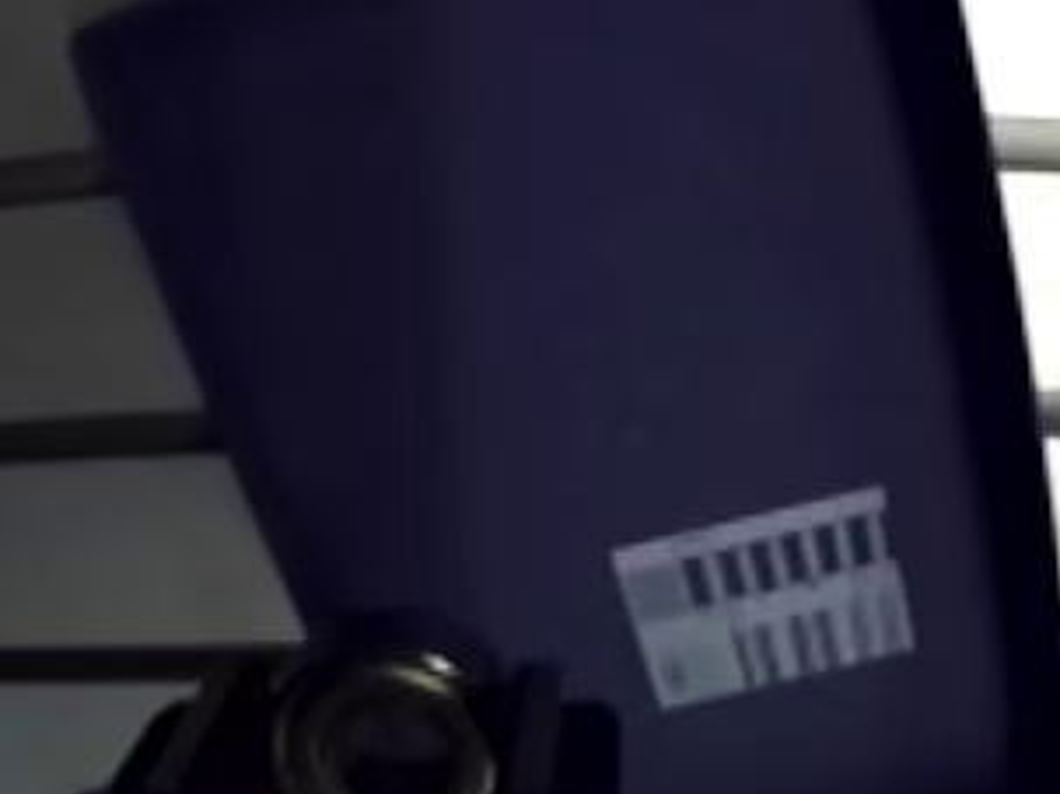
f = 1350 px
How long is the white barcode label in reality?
5.0cm
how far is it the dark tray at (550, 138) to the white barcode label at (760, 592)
9.1cm
